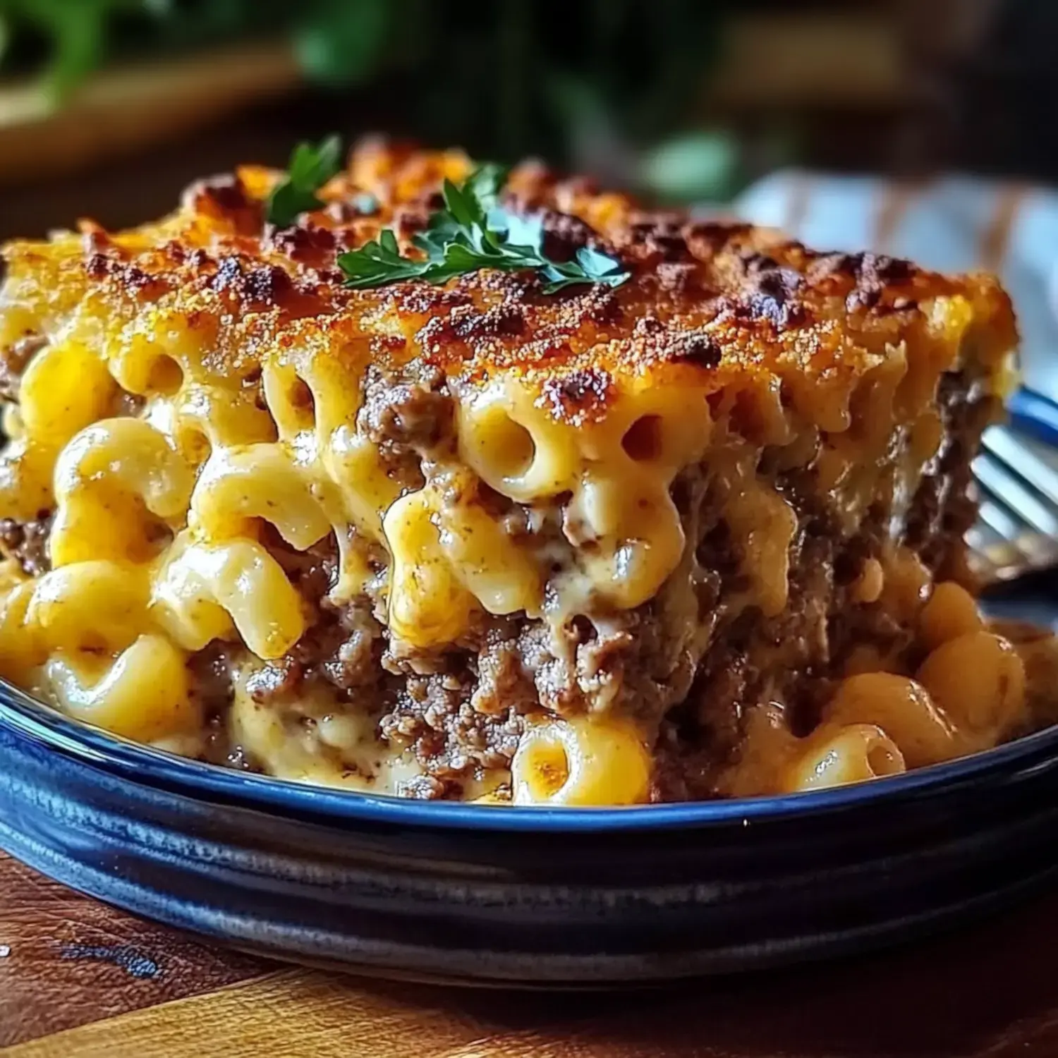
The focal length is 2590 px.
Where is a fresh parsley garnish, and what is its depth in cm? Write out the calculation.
Pixel: (475, 243)
Opposite edges: (342, 254), (619, 262)
Apparent size = sqrt((619 - 342)**2 + (262 - 254)**2) = 277 px
Actual size ~ 3.9 cm
Depth = focal length * actual size / apparent size = 2590 * 3.9 / 277 = 36.5 cm
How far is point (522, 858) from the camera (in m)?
0.313
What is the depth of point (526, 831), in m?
0.310
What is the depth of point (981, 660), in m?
0.368
